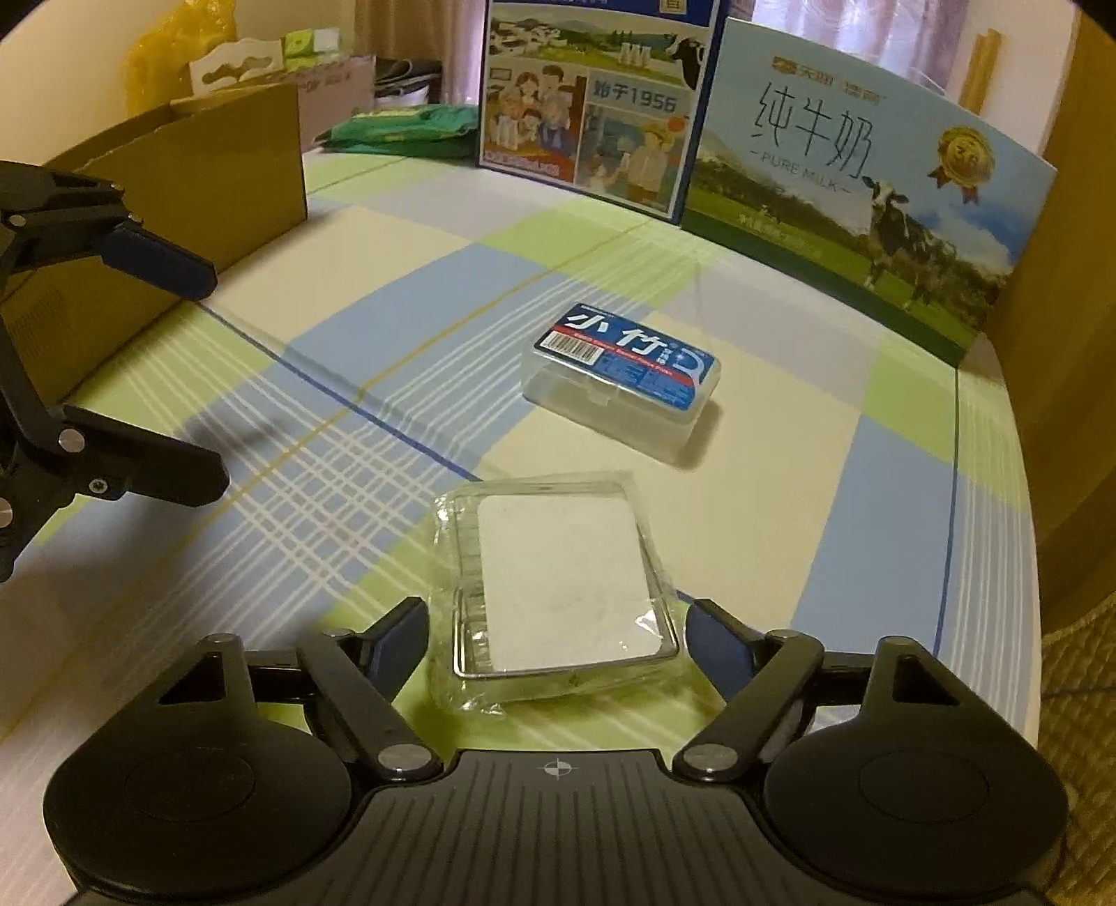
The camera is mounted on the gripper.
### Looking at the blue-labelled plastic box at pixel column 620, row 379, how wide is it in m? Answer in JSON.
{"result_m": 0.080}

